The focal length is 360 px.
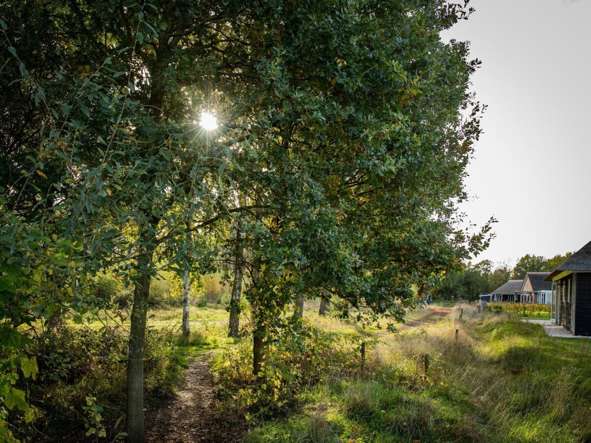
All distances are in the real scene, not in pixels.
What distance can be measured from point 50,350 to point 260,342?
13.8 ft

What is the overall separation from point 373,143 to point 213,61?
9.33 ft

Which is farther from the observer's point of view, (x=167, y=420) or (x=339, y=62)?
(x=167, y=420)

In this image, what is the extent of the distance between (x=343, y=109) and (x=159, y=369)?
25.9 ft

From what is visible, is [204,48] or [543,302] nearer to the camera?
[204,48]

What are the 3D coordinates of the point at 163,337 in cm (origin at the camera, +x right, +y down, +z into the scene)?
(-307, 270, 842)

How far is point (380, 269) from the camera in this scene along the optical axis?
20.2 ft

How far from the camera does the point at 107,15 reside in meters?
5.24

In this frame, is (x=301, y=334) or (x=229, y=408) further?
(x=229, y=408)

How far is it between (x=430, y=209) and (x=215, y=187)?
4607 millimetres

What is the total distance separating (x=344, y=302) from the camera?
6098 millimetres

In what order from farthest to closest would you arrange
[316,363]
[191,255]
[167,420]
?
[316,363]
[167,420]
[191,255]

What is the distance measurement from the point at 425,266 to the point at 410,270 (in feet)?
0.84

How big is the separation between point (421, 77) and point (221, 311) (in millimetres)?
24270

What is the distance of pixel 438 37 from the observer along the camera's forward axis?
257 inches

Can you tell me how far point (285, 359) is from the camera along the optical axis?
30.8 ft

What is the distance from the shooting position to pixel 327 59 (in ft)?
16.8

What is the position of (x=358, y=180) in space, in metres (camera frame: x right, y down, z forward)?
(1.37, -0.89, 7.81)

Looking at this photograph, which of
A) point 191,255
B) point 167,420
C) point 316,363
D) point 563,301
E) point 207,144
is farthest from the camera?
point 563,301

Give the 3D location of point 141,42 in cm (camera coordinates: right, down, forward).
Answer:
(-133, -155, 312)

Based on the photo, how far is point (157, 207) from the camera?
3.46m

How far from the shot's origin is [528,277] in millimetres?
50406

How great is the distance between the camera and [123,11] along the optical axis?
575 cm
